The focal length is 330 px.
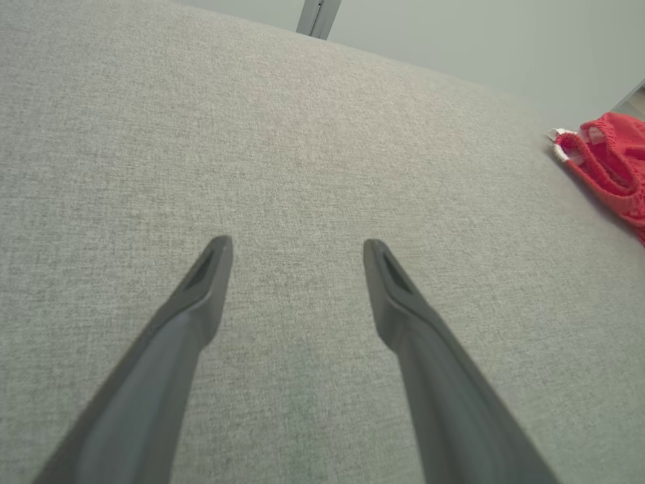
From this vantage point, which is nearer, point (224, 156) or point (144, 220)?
point (144, 220)

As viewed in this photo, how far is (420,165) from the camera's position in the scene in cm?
25.2

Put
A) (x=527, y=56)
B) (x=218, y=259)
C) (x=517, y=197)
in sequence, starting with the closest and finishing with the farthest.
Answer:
(x=218, y=259), (x=517, y=197), (x=527, y=56)

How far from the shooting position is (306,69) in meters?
0.286

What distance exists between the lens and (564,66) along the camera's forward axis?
93.9 centimetres

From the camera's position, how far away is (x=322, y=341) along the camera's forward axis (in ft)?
0.481

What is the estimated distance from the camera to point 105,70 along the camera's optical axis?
0.186 m

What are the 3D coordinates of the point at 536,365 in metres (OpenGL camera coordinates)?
(0.119, -0.069, -0.193)

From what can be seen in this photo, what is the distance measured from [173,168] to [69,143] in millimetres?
51

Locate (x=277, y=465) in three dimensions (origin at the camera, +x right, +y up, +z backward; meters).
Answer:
(-0.016, -0.081, -0.118)

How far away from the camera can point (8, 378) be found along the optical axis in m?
0.095

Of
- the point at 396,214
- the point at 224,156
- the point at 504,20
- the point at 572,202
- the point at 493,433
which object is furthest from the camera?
the point at 504,20

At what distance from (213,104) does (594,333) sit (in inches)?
11.50

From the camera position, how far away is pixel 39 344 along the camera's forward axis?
0.102 metres

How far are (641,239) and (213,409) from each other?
42.1cm

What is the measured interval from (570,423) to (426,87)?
13.11 inches

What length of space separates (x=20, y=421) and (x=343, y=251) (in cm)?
14.6

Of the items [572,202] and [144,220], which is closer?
[144,220]

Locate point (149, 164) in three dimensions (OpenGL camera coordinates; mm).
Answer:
(-88, 40, -158)

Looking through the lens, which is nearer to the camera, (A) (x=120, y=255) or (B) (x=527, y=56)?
(A) (x=120, y=255)

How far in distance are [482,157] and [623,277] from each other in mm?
149

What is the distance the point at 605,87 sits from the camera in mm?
1030

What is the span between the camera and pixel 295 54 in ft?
0.992
